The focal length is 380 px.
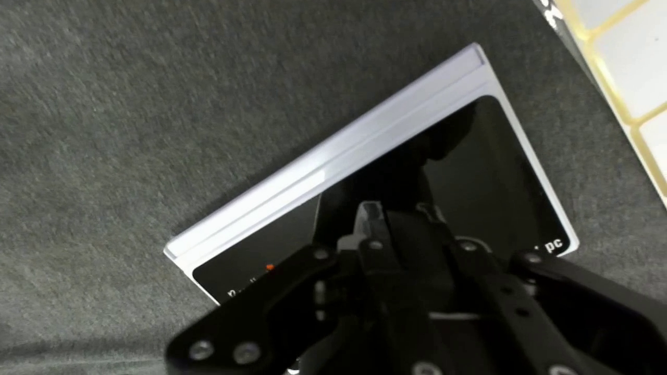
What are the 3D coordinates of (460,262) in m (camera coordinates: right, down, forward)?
(0.040, 0.023, 0.120)

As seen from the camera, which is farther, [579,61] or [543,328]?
[579,61]

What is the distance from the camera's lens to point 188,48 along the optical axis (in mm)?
186

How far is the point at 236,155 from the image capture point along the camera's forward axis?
211mm

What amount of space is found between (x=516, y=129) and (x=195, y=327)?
0.171 meters

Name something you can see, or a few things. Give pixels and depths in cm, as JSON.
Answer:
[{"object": "slab", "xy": [359, 140], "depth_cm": 19.3}]

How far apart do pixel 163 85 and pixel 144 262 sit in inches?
4.67

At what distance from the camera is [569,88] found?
189 millimetres

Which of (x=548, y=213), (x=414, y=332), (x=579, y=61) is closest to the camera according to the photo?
(x=414, y=332)

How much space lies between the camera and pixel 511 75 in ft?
0.613

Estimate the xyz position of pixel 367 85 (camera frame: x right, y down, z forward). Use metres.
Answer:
(0.016, -0.052, 0.192)

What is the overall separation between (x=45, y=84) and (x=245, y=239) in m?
0.130

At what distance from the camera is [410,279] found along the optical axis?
0.101m

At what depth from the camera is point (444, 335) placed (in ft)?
0.292

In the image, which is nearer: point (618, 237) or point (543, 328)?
point (543, 328)

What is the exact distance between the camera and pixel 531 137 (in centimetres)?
20.0

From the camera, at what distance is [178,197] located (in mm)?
225

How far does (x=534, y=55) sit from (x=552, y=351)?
15.4 cm
